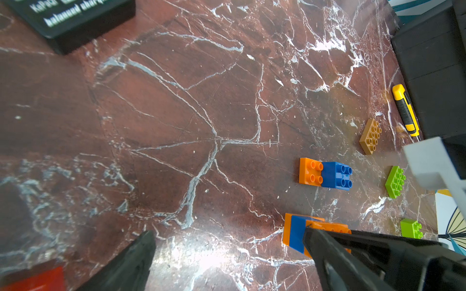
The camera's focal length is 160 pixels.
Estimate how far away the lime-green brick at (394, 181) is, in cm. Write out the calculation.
Physical size ≈ 6.5 cm
Endpoints: (389, 196), (400, 168)
Size in the image = √((400 - 389)² + (196 - 168)²) = 30 px
Depth = focal length · physical size / size in the image = 160 · 6.5 / 30 = 34.7 cm
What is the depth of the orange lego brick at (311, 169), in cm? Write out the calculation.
Physical size ≈ 3.0 cm
Endpoints: (310, 184), (312, 159)
Size in the image = √((312 - 310)² + (184 - 159)²) = 25 px
Depth = focal length · physical size / size in the image = 160 · 3.0 / 25 = 19.2 cm
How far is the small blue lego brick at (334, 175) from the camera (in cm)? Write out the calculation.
Physical size ≈ 3.7 cm
Endpoints: (321, 174), (349, 177)
Size in the image = √((349 - 321)² + (177 - 174)²) = 28 px
Depth = focal length · physical size / size in the image = 160 · 3.7 / 28 = 21.1 cm
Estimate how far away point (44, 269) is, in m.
0.099
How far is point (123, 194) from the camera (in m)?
0.122
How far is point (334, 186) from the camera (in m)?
0.203
